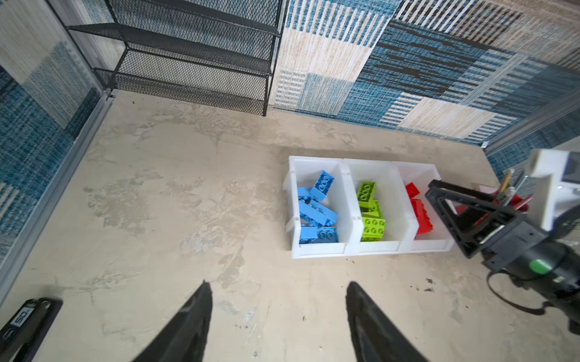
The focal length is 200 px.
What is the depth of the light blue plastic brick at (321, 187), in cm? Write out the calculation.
Physical size ≈ 6.0 cm
Edge pixels: (314, 199), (330, 174)
Size in the image = √((330 − 314)² + (199 − 174)²) = 30 px
Distance = focal length × physical size / size in the image = 200 × 6.0 / 30 = 40.0 cm
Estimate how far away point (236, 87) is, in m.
0.499
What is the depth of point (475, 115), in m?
0.614
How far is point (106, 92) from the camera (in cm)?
50.7
